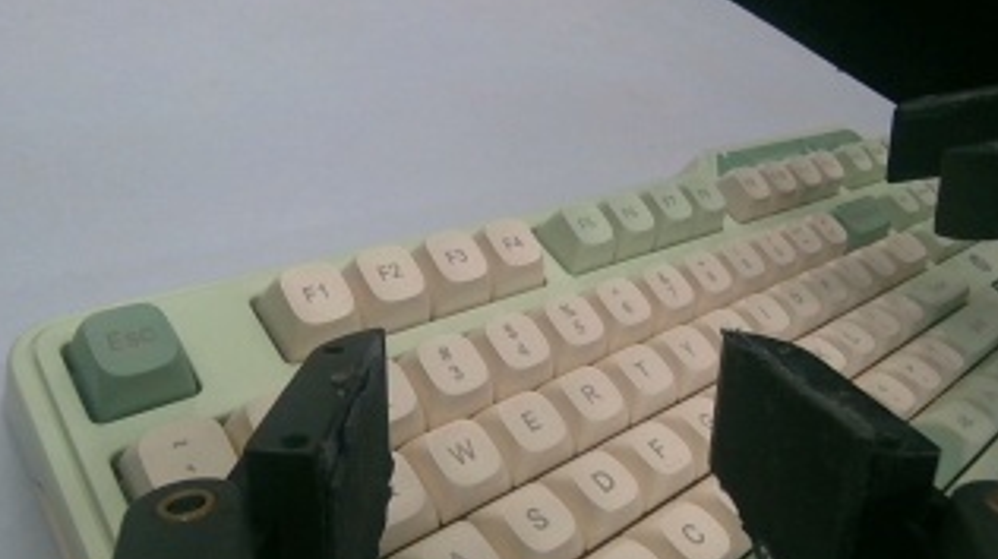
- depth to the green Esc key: 0.122m.
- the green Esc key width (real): 0.019m.
